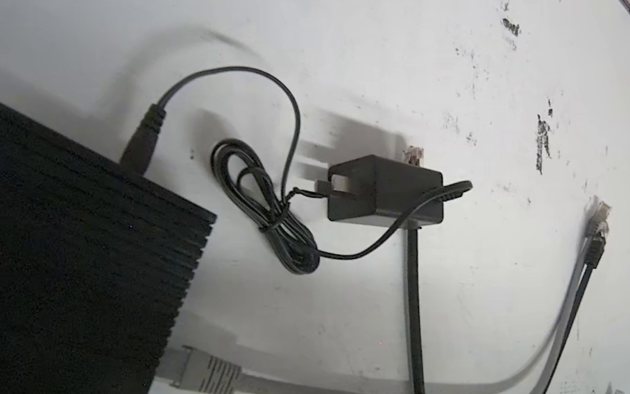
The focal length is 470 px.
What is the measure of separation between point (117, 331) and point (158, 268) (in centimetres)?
2.0

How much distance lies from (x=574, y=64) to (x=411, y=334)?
33.7cm

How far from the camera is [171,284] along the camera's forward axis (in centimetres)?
15.6

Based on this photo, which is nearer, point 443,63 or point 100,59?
point 100,59

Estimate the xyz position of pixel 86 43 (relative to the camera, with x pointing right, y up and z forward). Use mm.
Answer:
(-76, 48, 178)

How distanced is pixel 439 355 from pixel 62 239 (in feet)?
0.68

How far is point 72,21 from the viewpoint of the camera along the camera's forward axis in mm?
177

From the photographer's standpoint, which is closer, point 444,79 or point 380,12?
point 380,12

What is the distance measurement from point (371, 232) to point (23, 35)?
15.8cm

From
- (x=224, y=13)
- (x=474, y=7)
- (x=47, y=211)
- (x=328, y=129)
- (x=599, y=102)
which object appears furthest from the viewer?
(x=599, y=102)

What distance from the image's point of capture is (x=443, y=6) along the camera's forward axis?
1.022 feet

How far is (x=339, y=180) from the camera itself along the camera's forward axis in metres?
0.21

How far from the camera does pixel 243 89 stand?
212 mm

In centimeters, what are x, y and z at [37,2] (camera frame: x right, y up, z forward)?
(-8.7, 5.8, 17.1)

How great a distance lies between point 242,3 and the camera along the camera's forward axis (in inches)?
8.59

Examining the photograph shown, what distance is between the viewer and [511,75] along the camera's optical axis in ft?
1.17

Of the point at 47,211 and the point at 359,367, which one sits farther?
the point at 359,367

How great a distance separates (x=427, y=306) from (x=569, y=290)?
0.19 meters

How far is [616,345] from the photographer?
43.4cm

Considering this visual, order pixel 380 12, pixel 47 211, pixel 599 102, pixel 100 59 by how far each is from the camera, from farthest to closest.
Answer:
pixel 599 102 → pixel 380 12 → pixel 100 59 → pixel 47 211

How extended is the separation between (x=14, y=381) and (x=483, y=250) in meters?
0.26

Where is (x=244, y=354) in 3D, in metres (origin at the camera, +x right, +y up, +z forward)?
(-0.028, -0.061, 0.196)

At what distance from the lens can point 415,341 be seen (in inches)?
9.81
